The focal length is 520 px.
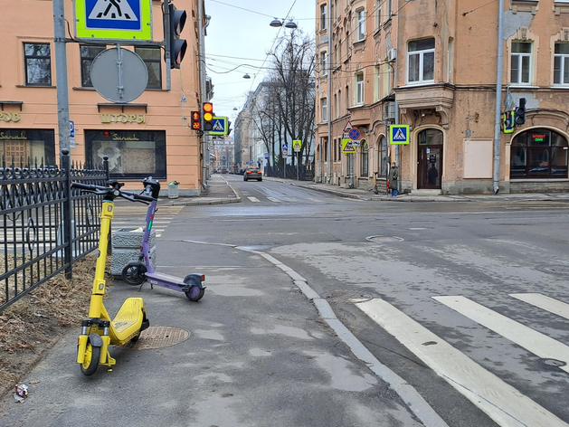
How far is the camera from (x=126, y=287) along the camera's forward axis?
21.1 ft

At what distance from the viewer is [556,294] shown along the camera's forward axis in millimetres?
6625

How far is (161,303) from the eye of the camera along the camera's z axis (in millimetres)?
5820

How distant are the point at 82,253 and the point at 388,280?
418cm

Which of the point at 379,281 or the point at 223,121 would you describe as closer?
the point at 379,281

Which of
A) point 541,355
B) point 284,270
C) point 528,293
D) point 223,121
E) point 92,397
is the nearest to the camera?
point 92,397

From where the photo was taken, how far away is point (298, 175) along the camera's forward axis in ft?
186

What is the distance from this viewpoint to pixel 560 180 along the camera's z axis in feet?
87.7

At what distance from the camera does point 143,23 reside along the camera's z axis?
22.1 ft

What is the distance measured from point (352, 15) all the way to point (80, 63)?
17901 millimetres

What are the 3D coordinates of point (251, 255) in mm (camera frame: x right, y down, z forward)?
(-587, 759, 9406)

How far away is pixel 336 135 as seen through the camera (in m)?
40.1

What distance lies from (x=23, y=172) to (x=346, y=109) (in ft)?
109

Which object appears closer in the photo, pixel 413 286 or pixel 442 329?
pixel 442 329

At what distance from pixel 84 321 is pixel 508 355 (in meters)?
3.52

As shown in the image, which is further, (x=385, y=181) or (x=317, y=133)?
(x=317, y=133)

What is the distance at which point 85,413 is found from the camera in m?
3.23

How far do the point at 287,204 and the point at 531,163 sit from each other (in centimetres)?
1356

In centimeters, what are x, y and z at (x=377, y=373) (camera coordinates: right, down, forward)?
(71, 122, 397)

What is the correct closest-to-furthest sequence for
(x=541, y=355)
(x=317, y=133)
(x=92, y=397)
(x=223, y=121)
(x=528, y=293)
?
1. (x=92, y=397)
2. (x=541, y=355)
3. (x=528, y=293)
4. (x=223, y=121)
5. (x=317, y=133)

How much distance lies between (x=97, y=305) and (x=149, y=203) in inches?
56.2

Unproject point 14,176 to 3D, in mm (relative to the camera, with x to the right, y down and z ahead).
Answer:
(-2364, -321, 4574)

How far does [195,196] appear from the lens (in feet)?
81.1
